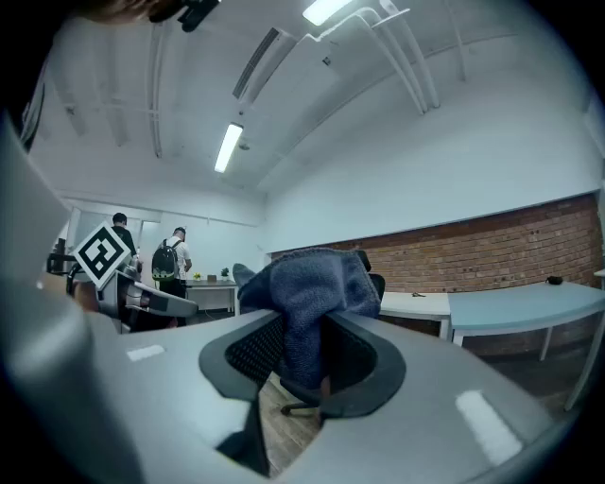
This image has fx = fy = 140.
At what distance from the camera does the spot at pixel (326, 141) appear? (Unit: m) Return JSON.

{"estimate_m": 2.042}

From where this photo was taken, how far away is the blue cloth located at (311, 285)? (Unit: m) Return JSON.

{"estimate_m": 0.098}

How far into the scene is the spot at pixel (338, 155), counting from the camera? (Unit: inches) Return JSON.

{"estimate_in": 75.3}

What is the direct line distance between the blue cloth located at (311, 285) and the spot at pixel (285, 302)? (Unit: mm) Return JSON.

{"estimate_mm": 22}

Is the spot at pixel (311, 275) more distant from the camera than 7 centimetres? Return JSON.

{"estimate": true}

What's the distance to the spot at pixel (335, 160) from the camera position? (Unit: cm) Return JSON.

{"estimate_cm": 197.0}

